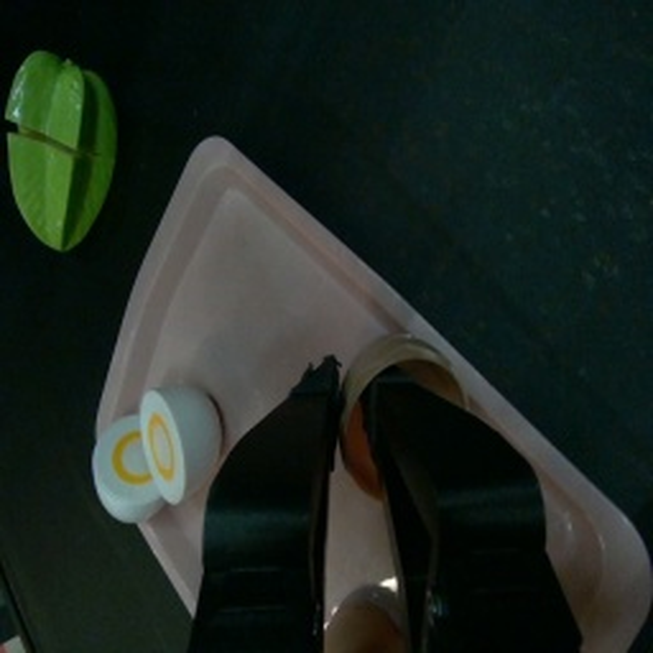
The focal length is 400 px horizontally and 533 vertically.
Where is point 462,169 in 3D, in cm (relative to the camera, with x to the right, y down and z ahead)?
(5.2, -4.5, 15.4)

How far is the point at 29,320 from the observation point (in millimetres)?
282

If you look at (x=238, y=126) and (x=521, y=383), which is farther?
(x=238, y=126)

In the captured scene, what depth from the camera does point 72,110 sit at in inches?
7.98

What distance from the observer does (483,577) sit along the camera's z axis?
68 millimetres

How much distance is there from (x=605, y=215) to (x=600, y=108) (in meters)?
0.028

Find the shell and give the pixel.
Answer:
(434,381)

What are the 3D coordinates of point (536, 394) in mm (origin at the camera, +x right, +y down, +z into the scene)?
(74, 19, 142)

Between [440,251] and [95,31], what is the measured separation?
0.798 feet

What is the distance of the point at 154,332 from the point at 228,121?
0.305 feet

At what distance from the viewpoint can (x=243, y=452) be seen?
0.277 ft

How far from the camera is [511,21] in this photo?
0.146 m

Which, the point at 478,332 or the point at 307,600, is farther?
the point at 478,332

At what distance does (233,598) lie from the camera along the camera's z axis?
0.068m

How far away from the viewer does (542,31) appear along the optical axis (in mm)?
142

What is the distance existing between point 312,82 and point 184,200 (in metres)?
0.077

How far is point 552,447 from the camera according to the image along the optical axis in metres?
0.135

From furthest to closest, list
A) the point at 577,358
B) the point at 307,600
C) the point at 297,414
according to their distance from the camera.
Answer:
the point at 577,358
the point at 297,414
the point at 307,600
